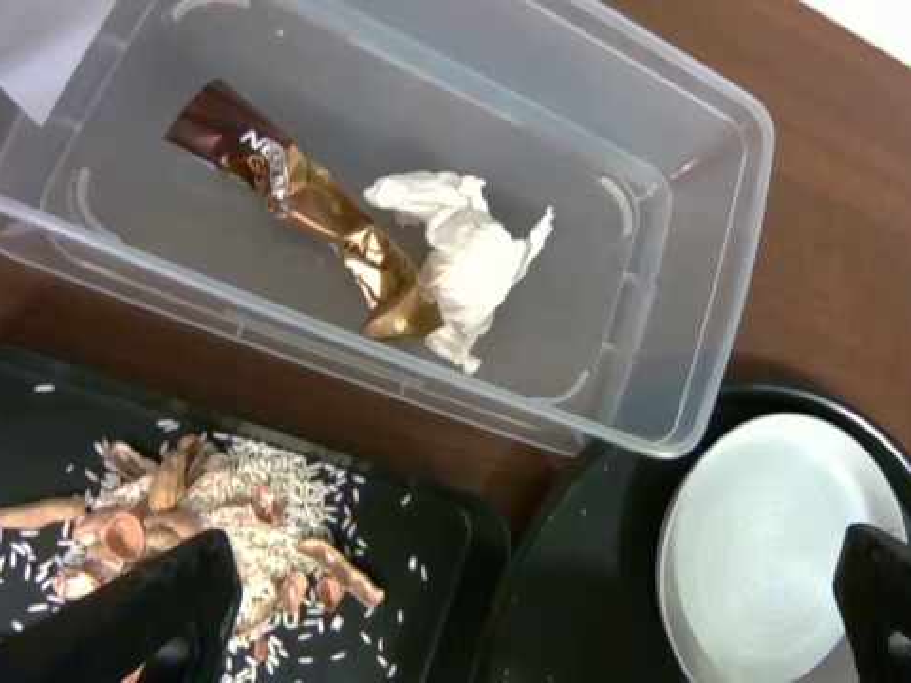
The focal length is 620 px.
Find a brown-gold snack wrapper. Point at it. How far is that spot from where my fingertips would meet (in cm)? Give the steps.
Where the fingertips would meet: at (536, 561), depth ≈ 9.5 cm
Brown-gold snack wrapper: at (223, 131), depth ≈ 27.5 cm
Ahead = object depth − fingertip depth = 27.5 − 9.5 = 18.0 cm
Right of the fingertips ≈ -14.3 cm
Down from the fingertips ≈ -12.9 cm
Total distance = √(ahead² + right² + down²) = √(18.0² + (-14.3)² + (-12.9)²) = 26.4 cm
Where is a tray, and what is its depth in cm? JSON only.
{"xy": [576, 627], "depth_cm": 34.4}
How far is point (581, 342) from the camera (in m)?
0.37
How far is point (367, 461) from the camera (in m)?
0.31
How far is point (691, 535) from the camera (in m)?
0.37
